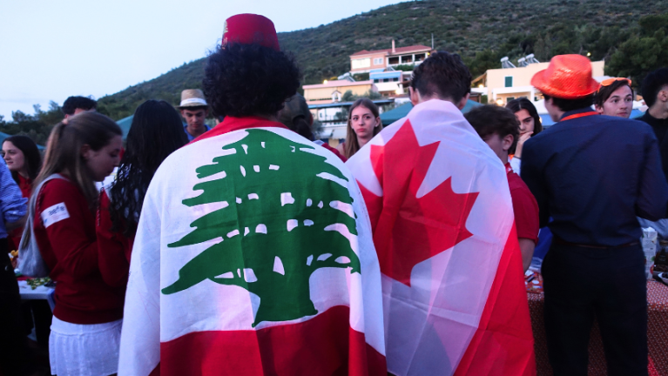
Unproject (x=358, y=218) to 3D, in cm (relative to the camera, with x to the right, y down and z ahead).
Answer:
(7, 9, 117)

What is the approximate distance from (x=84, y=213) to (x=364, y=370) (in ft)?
4.46

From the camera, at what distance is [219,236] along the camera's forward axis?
105 centimetres

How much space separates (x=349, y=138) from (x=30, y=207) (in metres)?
2.75

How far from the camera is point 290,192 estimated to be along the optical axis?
3.54 feet

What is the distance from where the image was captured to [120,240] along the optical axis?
5.12 ft

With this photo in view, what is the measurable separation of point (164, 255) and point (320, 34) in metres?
80.2

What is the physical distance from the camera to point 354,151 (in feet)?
12.9

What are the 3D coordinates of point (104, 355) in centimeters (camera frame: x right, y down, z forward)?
(-97, 71, 167)

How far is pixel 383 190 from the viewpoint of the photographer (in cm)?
152

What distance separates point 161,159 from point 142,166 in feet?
0.28

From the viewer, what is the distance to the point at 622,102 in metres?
3.45

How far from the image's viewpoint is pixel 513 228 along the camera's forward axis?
1.47 metres

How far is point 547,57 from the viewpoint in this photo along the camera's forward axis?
34.2m

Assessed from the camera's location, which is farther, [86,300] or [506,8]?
[506,8]

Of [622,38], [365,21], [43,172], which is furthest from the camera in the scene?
[365,21]

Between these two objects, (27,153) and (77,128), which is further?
(27,153)

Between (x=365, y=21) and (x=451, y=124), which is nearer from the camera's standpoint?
(x=451, y=124)

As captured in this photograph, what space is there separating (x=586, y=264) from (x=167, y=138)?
2.00 meters

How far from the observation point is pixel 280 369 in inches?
42.3

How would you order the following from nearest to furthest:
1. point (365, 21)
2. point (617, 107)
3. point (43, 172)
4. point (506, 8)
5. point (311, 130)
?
point (43, 172) → point (311, 130) → point (617, 107) → point (506, 8) → point (365, 21)

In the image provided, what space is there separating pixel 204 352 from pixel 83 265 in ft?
2.81

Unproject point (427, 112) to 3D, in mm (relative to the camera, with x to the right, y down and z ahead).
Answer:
(369, -299, 1565)
